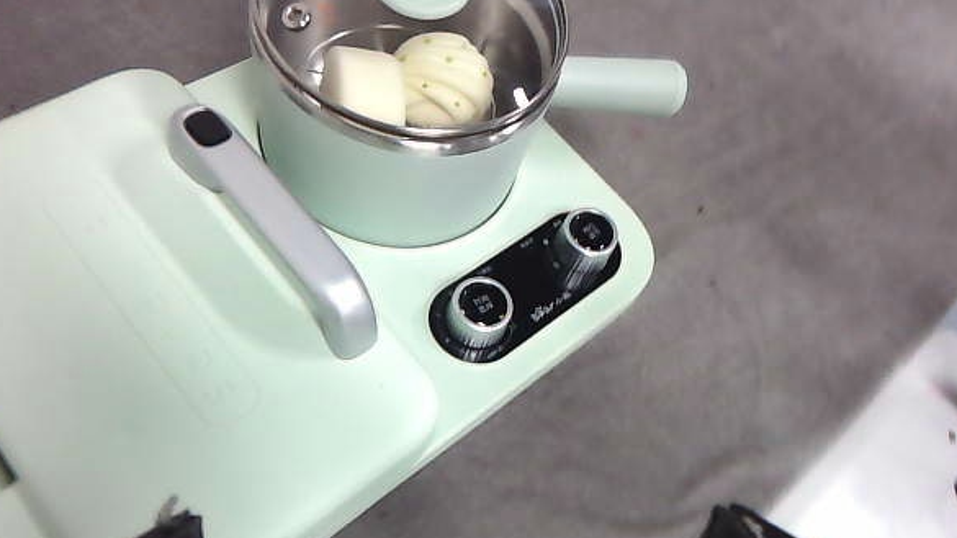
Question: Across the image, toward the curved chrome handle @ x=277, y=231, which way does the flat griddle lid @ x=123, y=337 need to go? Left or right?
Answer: right

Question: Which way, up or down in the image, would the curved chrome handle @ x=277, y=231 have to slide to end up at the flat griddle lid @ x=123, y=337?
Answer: down

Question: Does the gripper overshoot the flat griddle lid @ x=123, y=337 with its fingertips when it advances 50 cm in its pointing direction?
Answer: yes

